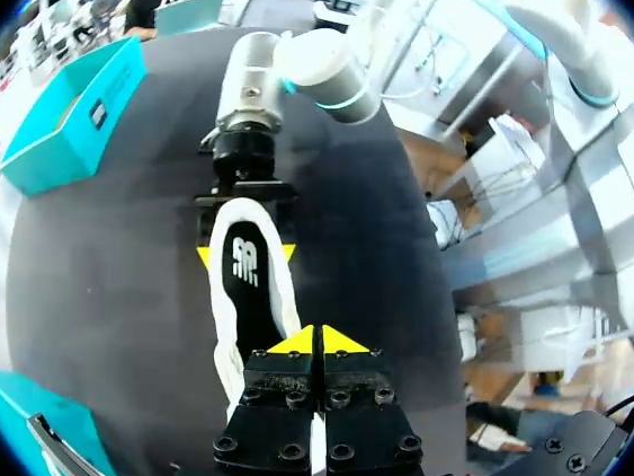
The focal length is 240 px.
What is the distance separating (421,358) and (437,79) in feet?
10.327

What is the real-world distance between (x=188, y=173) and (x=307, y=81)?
236 millimetres

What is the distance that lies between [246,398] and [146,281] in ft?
0.988

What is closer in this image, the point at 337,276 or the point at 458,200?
the point at 337,276

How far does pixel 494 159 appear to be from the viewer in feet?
2.699

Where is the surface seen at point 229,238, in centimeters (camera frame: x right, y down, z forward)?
(-10.8, 0.1, 27.9)

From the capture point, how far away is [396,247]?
37.6 cm

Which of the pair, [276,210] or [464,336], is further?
[464,336]

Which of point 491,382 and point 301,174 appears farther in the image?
point 491,382

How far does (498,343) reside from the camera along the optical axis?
0.951 m

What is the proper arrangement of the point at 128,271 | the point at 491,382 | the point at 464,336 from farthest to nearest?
the point at 491,382, the point at 464,336, the point at 128,271

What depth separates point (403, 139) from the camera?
1.578 m

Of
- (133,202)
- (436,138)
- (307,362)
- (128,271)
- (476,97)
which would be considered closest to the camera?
(307,362)

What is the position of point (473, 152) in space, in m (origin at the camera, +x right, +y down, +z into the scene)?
(1.347, -0.730, 1.637)

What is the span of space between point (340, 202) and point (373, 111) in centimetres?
16.5

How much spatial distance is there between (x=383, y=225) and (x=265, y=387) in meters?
0.346

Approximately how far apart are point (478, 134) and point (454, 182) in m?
0.999

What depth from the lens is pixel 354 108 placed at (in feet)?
1.074

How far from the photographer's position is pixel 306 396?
2.63 inches

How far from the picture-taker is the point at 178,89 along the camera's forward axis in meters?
0.407

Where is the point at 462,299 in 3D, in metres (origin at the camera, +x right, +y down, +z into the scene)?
(0.495, 0.211, 0.687)

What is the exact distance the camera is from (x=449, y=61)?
184.9cm

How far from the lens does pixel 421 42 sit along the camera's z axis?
2.098m
